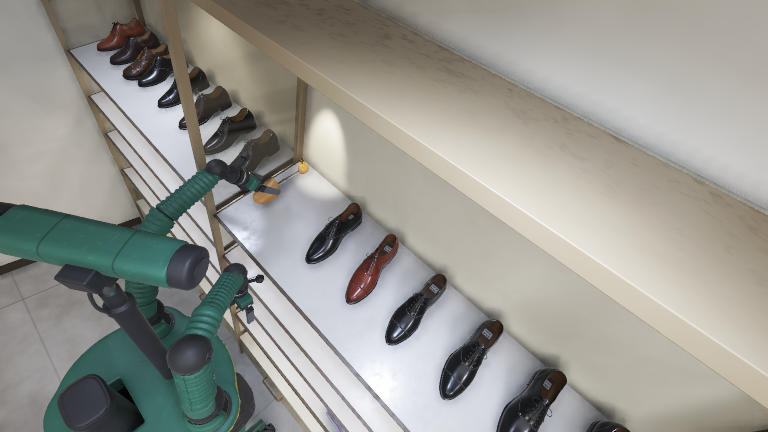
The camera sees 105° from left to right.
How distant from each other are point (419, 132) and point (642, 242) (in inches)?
12.12

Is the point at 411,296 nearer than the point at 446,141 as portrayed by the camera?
No

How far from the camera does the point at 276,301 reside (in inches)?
51.84

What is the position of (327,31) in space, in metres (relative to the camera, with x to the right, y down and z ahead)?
(-0.118, -0.384, 0.616)

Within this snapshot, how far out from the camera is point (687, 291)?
31.5cm

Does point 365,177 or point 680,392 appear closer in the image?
point 680,392

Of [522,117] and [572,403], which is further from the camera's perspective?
[572,403]

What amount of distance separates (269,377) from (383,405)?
1449mm

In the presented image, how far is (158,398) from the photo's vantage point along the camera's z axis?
38.54 inches

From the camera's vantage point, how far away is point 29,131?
6.244 ft

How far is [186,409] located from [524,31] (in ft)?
4.231

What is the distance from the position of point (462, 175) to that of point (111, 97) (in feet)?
6.679

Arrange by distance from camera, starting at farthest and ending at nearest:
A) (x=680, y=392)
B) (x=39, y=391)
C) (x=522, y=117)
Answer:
(x=39, y=391)
(x=680, y=392)
(x=522, y=117)

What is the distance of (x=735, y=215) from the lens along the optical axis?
19.26 inches

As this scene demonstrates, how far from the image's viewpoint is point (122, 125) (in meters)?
1.840

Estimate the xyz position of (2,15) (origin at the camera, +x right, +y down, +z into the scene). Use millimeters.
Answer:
(-2012, -1058, 1560)

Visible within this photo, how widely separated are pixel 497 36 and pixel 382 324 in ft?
2.988

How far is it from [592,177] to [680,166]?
0.309m

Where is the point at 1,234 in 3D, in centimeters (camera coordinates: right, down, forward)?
(-69.3, 3.4, 53.6)

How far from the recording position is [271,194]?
49.51 inches

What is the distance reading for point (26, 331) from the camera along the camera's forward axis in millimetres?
2064

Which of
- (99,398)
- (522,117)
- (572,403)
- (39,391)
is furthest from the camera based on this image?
(39,391)

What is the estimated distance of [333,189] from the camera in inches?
52.28
